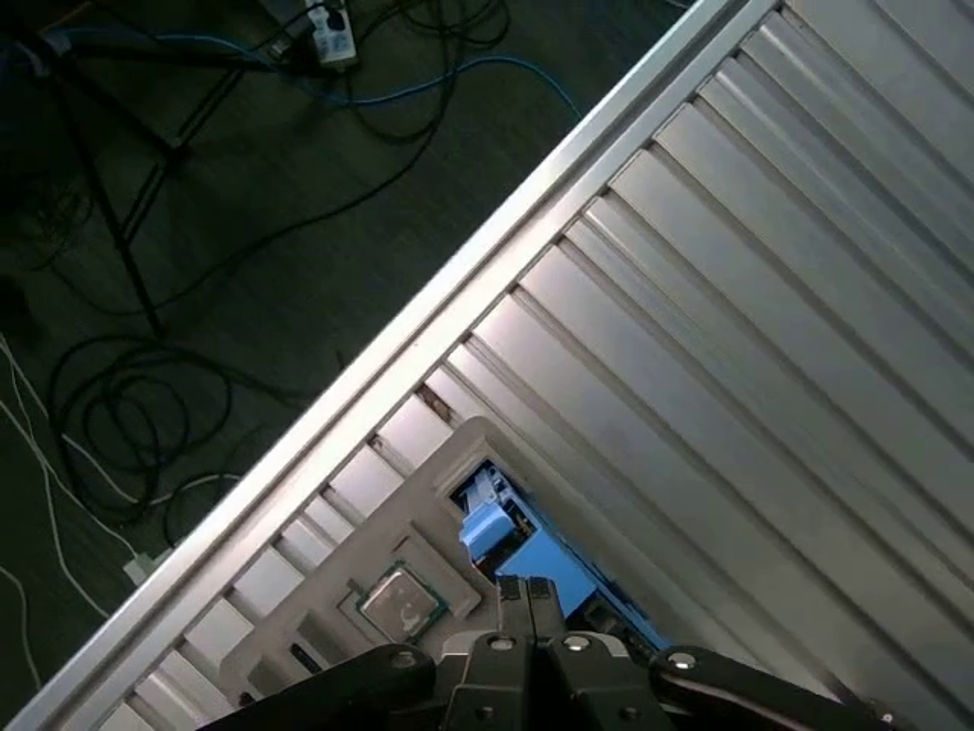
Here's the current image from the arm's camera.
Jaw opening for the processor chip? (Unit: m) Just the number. 0.035
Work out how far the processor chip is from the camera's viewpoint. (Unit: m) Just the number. 0.324
